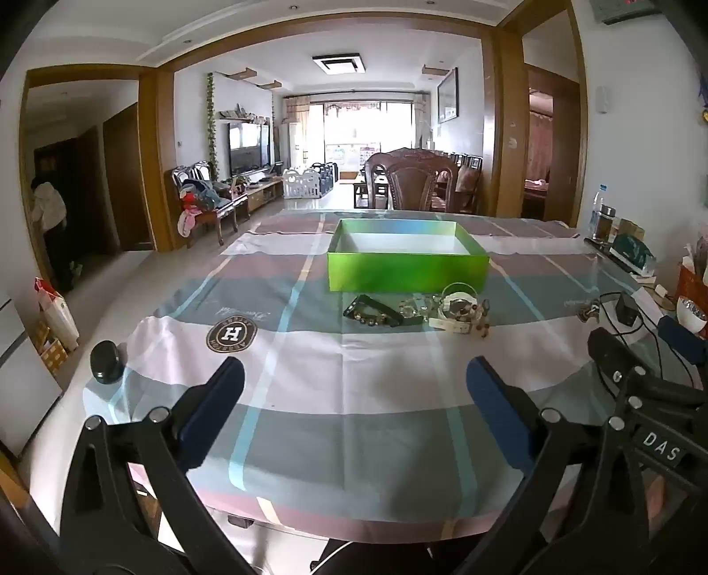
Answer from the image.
Depth to the point at [294, 124], please.
541 cm
What is the depth value of the point at [166, 296]?
193 cm
How far off is the point at [171, 118] from whoever took this picture?
232 cm
